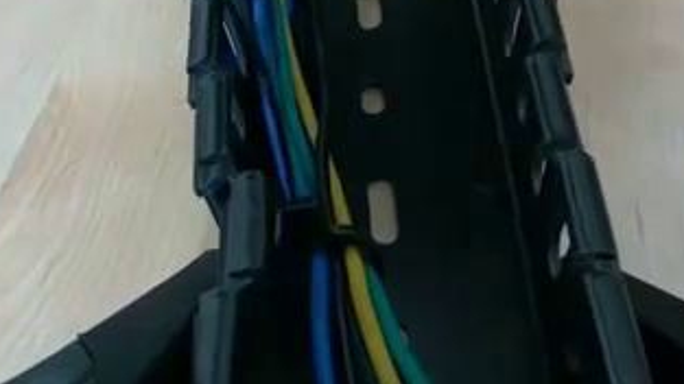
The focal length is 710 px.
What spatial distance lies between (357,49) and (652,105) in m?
0.059

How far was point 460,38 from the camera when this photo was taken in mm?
145

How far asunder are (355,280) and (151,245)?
0.044 metres

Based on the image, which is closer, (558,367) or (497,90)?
(558,367)

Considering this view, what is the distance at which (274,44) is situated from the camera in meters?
0.129

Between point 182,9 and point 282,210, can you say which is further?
point 182,9

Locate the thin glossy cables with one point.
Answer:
(370, 330)

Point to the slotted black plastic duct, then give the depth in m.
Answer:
(442, 88), 0.139 m

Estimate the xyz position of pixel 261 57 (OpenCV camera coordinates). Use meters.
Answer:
(-0.014, -0.024, 0.123)

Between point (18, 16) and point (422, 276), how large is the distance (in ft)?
0.386

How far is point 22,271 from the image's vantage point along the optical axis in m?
0.134

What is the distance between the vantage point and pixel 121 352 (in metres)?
0.072

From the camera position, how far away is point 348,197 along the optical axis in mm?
130

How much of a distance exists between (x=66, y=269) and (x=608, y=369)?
3.86 inches

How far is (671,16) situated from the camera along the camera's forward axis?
14.5 centimetres

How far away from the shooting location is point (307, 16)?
0.150m

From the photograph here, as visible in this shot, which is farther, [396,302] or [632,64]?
[632,64]

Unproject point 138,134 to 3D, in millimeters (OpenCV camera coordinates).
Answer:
(-42, -12, 147)

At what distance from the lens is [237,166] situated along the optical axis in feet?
0.342
